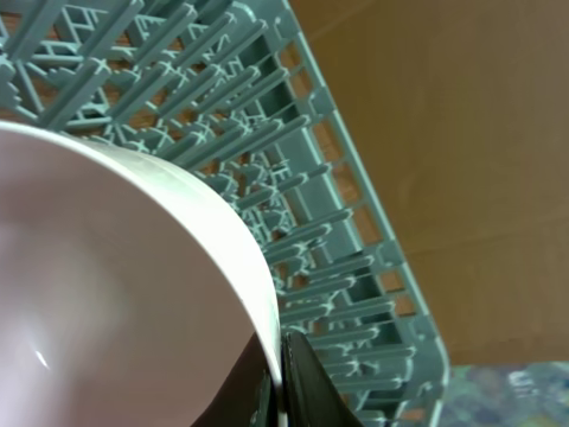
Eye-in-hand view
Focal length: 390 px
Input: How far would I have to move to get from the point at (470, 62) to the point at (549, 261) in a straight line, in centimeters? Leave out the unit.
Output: 28.4
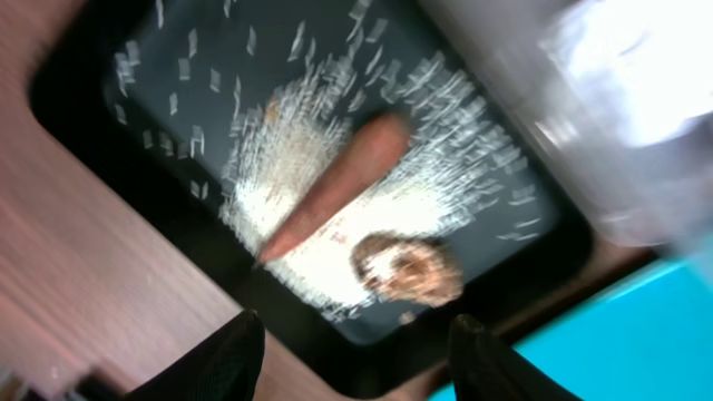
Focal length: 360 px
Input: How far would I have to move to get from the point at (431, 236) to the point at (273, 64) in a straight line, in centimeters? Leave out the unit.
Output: 14.4
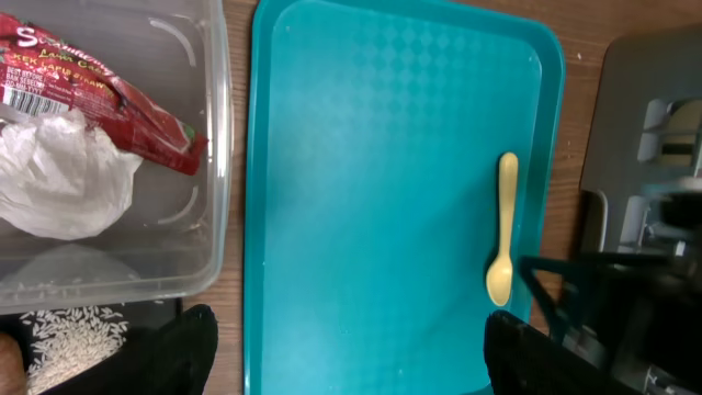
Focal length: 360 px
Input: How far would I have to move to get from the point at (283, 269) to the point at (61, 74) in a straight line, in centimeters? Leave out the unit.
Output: 20.9
